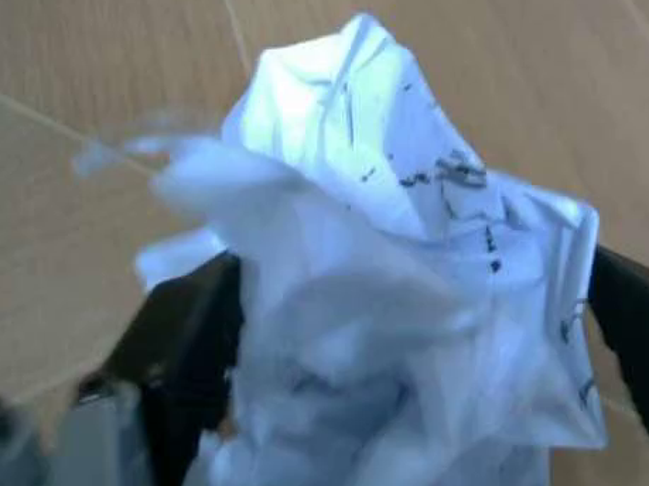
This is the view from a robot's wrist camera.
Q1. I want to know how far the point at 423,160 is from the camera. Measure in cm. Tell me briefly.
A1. From where the picture was taken, the point at 423,160 is about 13.4cm away.

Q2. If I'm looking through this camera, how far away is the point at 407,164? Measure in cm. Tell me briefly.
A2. Seen from the camera, the point at 407,164 lies at a depth of 13.5cm.

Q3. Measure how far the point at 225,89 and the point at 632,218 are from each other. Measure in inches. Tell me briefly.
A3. Going straight from the point at 225,89 to the point at 632,218 covers 6.5in.

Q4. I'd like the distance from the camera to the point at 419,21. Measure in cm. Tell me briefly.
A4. The distance from the camera to the point at 419,21 is 19.5cm.

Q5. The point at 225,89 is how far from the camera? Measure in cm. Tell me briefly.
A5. The distance from the camera to the point at 225,89 is 19.7cm.

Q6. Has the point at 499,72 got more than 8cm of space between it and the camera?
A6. Yes.

